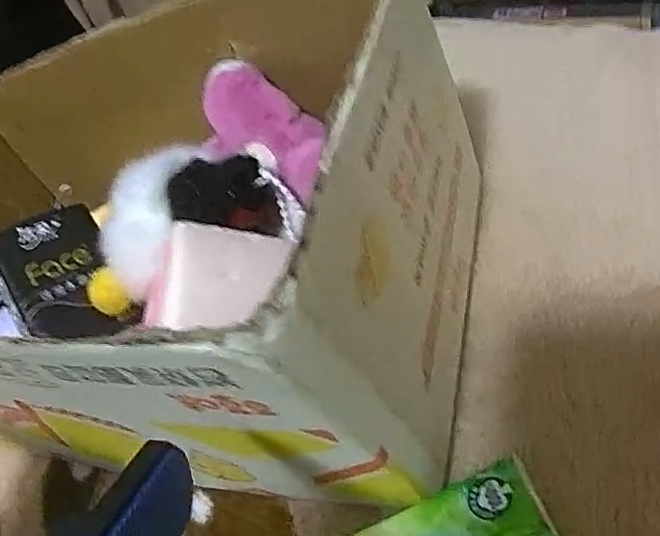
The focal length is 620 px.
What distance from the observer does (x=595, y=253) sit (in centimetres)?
21.2

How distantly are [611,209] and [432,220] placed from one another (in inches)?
3.39

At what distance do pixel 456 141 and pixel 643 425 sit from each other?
0.116 meters

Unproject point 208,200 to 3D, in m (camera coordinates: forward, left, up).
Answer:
(0.188, 0.037, 0.020)

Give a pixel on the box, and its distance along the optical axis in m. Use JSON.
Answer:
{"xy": [387, 329], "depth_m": 0.146}

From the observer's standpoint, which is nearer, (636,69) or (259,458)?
(259,458)

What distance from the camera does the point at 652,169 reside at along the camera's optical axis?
0.222m

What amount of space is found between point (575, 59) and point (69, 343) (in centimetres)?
26.2

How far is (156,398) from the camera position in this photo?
0.136 metres

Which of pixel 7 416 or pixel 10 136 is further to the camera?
pixel 10 136

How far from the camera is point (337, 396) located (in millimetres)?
125

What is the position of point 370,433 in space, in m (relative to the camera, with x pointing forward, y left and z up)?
(0.139, -0.009, -0.038)

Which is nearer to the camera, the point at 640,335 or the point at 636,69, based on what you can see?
the point at 640,335

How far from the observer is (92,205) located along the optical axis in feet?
1.084

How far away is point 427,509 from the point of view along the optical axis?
0.157 meters

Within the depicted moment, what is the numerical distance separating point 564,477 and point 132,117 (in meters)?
0.230

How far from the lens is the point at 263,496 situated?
21.2 cm

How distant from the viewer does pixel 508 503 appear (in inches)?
5.84
